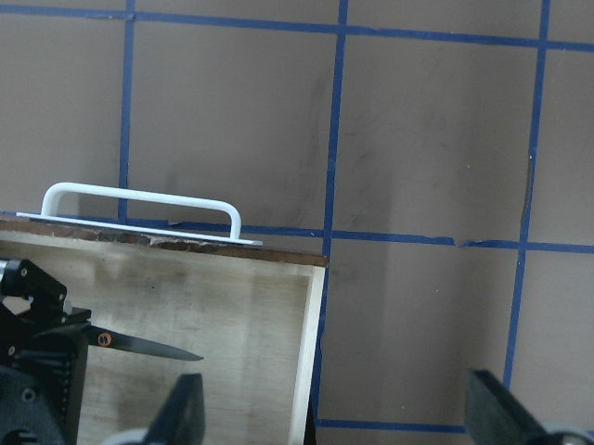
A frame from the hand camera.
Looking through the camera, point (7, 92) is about 49.2 centimetres away.
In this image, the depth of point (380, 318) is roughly 52.3 centimetres.
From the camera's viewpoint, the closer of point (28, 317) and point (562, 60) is point (28, 317).
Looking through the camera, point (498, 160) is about 51.1 centimetres away.
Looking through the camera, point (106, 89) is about 49.4 centimetres away.
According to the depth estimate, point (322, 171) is 50.7 centimetres from the camera.
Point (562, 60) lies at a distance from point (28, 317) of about 59.3 centimetres.
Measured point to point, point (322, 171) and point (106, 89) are 26.7 centimetres apart.
